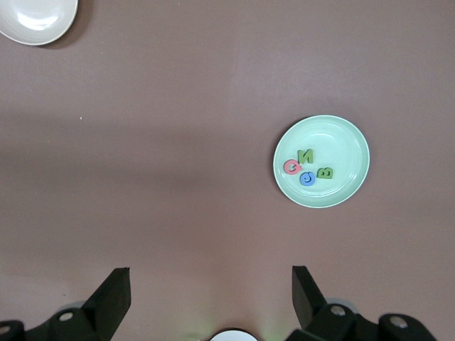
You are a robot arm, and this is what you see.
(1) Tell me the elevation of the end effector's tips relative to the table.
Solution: The drop is 44.4cm.
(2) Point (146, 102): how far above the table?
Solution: It's 0.0cm up.
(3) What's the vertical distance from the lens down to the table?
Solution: It's 58.8cm up.
